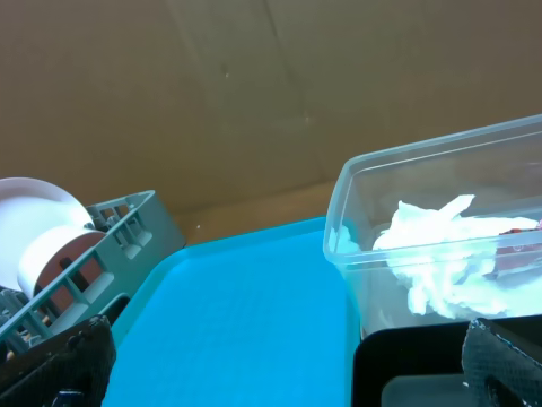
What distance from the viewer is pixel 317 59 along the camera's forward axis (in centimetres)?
54.6

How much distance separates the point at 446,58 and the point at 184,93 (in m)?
0.417

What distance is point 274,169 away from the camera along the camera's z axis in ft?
2.166

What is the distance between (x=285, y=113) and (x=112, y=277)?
35.5 cm

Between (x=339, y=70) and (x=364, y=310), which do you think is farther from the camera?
(x=339, y=70)

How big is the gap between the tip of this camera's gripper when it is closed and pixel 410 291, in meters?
0.221

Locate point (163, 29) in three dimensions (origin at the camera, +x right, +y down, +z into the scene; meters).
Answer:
(-0.172, -0.277, 0.590)

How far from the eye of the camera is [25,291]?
0.448 metres

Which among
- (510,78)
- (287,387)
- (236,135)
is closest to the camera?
(287,387)

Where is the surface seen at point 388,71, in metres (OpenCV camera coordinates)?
(0.174, -0.193, 0.528)

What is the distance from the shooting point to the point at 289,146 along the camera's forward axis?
0.631 meters

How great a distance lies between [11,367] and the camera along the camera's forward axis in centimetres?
6.7

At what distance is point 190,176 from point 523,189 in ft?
1.805

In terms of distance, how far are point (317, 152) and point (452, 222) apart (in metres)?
0.291

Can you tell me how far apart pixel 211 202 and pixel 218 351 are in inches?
15.92

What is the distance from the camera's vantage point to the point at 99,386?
0.090 metres

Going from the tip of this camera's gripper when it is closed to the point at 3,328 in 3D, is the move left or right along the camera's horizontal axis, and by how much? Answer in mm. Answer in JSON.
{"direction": "left", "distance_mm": 259}

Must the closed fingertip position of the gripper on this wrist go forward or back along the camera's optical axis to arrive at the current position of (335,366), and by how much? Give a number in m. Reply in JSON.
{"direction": "forward", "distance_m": 0.208}

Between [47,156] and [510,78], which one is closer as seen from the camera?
[510,78]

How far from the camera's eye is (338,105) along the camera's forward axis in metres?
0.573

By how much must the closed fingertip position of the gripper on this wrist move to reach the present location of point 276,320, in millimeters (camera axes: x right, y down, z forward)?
(2, 86, 284)

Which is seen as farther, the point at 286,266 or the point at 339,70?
the point at 339,70

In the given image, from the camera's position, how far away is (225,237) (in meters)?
0.549

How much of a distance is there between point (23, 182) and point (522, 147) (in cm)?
67.9

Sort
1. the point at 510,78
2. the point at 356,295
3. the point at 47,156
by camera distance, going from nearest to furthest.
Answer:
the point at 356,295 → the point at 510,78 → the point at 47,156

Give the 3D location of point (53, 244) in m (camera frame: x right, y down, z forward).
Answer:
(-0.258, 0.049, 0.445)

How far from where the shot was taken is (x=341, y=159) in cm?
61.7
